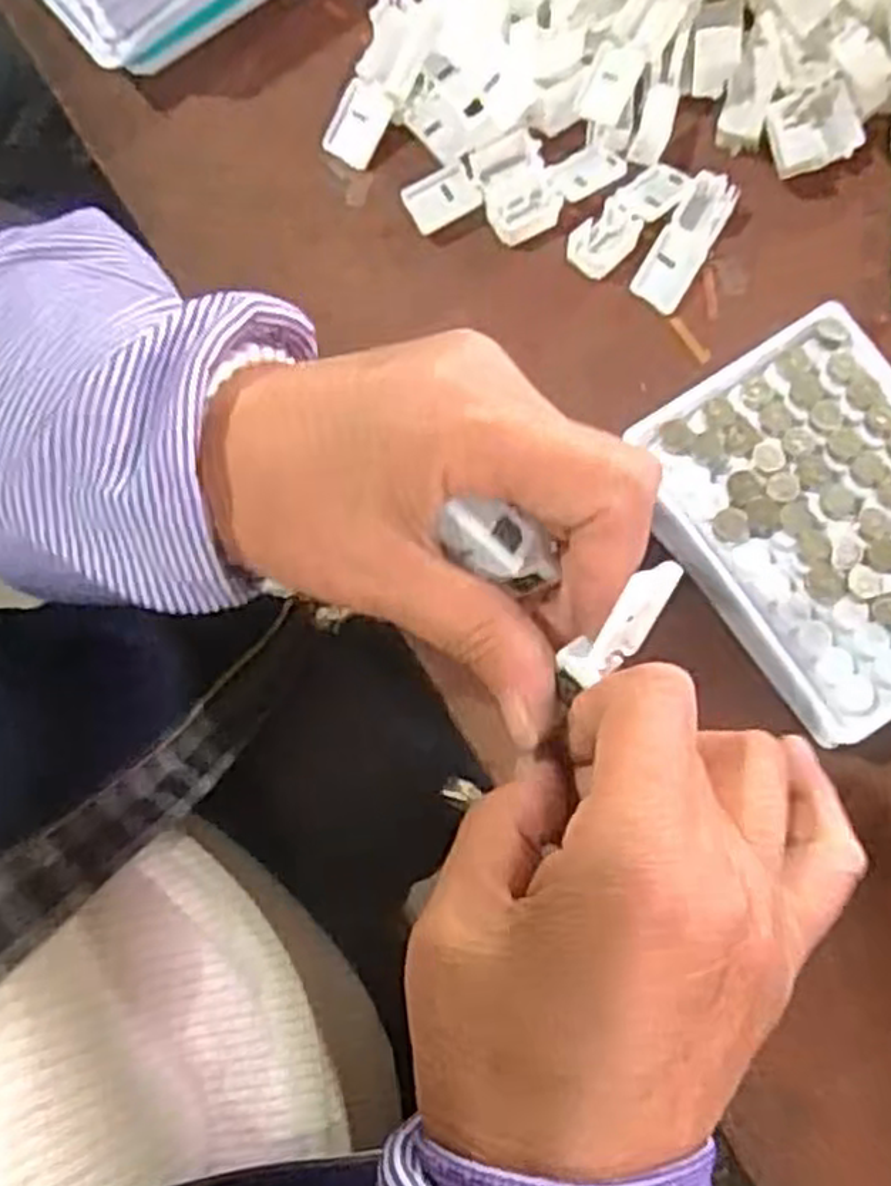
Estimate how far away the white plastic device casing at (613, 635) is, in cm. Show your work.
Endpoints: (681, 566), (559, 692)
Real size ≈ 4.4 cm
Size in pixels = √((681 - 559)² + (692 - 566)²) = 175 px
Focal length ≈ 960 px
Depth = focal length × real size / size in pixels = 960 × 4.4 / 175 = 24.1 cm
